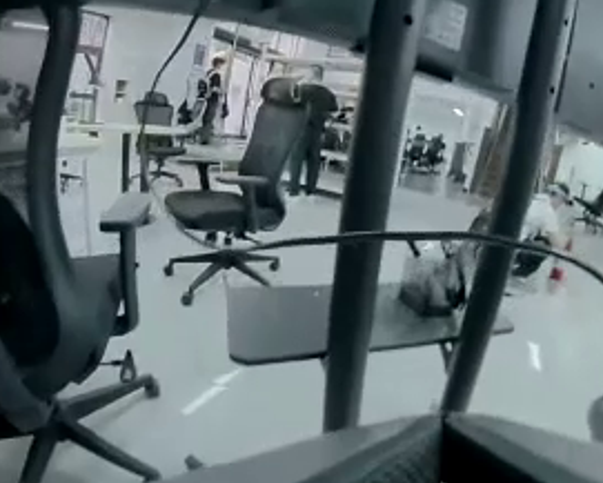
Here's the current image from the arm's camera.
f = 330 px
<question>Estimate the distance between the camera and the point at column 245, row 225.</question>
<answer>Depth: 1.68 metres.</answer>
<question>camera to the point at column 201, row 263 distance pls</question>
<answer>Maybe 2.07 metres.</answer>
<question>Say whether the point at column 317, row 114 sits closer to the lens than the point at column 147, row 268 does.</question>
<answer>no</answer>
<question>What's the camera depth reading for the point at column 548, row 1?</question>
<answer>Close to 0.28 metres.</answer>
<question>Please tell me the depth of the point at column 176, row 357 as seen from the camera.</question>
<answer>Estimated at 1.30 metres.</answer>
<question>Where along the depth axis is the point at column 194, row 448, counting from the camera?</question>
<answer>Estimated at 0.91 metres.</answer>
<question>If you measured straight from the point at column 176, row 357 to the point at column 548, row 1 with a ruler, what would you get?</question>
<answer>I get 1.47 metres.</answer>
